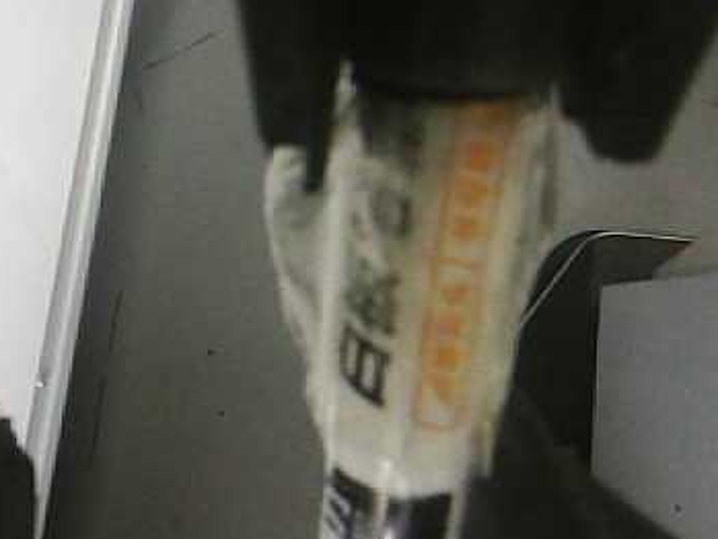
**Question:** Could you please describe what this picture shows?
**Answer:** The picture shows a blurry close-up of a pale, plastic-wrapped item with printed characters between dark gripper jaws, above a grey surface.

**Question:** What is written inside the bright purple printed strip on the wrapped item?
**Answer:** The strip is orange, not purple, and its text is too blurry to read.

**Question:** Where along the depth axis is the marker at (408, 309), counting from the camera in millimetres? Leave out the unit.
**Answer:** 80

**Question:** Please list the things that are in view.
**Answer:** Dark gripper jaws, a plastic-wrapped printed item, a grey surface, a white panel with a pale edge, and a grey panel.

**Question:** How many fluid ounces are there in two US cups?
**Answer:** There are 16 US fluid ounces in two US cups.

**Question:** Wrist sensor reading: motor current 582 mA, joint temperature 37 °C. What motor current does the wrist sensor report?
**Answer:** 582 mA

